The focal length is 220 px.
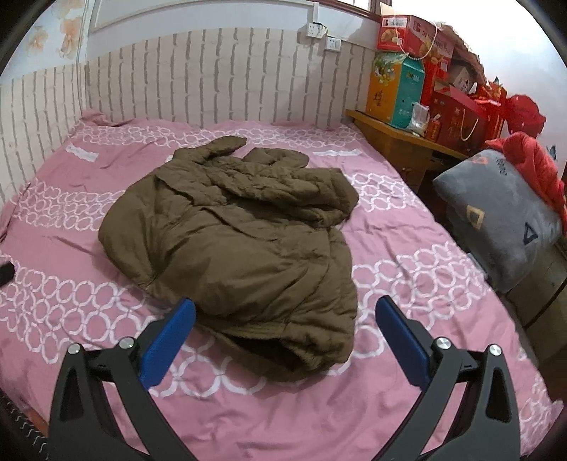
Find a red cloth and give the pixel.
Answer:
(531, 167)

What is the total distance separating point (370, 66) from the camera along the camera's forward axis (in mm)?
934

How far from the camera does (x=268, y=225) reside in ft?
1.42

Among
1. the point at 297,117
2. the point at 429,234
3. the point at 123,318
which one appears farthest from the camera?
the point at 297,117

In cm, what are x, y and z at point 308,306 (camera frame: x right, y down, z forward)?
(2.8, 8.2, 23.8)

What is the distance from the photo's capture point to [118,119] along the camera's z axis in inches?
33.52

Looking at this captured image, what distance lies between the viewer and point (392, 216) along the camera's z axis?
0.54m

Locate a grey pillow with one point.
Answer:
(502, 220)

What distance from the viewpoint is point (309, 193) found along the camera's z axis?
17.73 inches

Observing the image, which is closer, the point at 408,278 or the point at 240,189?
the point at 408,278

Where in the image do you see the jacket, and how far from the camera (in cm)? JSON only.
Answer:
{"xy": [240, 240], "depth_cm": 29.7}

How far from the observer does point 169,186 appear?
15.24 inches

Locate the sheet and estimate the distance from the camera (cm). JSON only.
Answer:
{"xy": [407, 301], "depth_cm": 34.4}

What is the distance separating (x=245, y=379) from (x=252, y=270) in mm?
143

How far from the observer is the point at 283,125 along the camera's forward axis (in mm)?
1084

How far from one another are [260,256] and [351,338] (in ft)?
0.49

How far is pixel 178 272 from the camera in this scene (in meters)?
0.27

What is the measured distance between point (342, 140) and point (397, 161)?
0.29 meters

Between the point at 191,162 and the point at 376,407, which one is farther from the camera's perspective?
the point at 191,162

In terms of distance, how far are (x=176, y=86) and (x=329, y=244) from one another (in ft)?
3.73

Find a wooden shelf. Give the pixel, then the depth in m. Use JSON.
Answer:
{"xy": [396, 142], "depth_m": 0.832}

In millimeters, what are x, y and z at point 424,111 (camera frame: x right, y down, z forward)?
(700, -606, 797)
